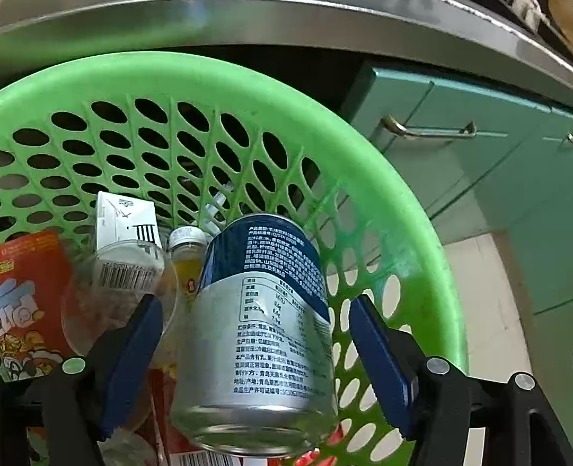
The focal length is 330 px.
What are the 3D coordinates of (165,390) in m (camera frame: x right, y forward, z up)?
(-0.063, 0.153, -0.086)

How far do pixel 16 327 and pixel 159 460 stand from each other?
0.329ft

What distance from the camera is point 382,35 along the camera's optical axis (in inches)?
6.77

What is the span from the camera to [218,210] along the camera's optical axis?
22.5 centimetres

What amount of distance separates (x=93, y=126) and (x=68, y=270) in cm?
8.0

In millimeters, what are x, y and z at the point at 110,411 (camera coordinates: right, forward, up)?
(-43, 64, -46)

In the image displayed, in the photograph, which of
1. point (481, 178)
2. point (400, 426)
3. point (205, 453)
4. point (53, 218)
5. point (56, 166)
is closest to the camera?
point (400, 426)

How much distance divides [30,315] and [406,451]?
18.2 centimetres

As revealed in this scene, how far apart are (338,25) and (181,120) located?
105 millimetres

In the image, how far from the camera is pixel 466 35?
188mm

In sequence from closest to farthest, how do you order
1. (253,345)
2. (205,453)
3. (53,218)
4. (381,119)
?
1. (253,345)
2. (205,453)
3. (53,218)
4. (381,119)

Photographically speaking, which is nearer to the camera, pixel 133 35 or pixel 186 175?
pixel 133 35

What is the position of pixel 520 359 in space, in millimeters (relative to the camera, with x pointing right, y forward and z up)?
(897, 935, -484)

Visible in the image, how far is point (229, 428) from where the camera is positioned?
0.09 metres

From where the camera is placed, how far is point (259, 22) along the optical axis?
5.69 inches

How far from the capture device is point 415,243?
131 mm

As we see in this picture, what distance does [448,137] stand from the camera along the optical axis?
0.29 m

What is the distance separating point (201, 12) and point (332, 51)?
3.70 inches

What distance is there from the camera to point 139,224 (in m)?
0.19

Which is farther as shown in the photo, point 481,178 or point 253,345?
point 481,178

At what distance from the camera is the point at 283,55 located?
6.98 inches

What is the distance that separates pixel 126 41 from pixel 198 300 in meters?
0.13

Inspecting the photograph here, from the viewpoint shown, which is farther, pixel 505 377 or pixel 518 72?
pixel 505 377
